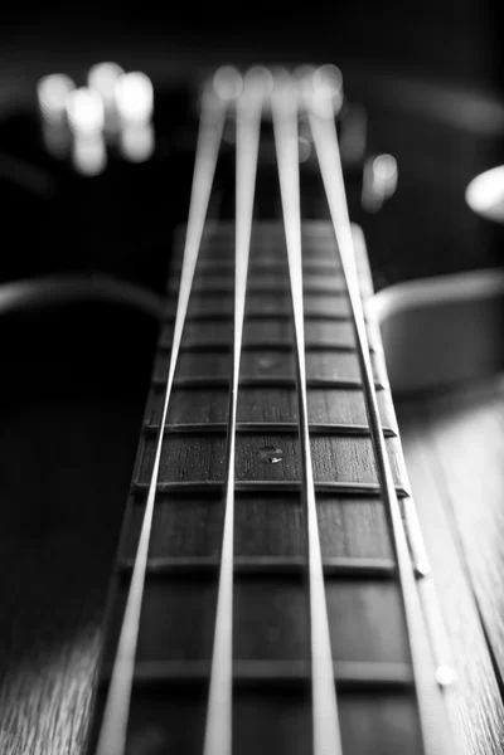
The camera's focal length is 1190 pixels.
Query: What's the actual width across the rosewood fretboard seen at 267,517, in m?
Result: 0.071 metres
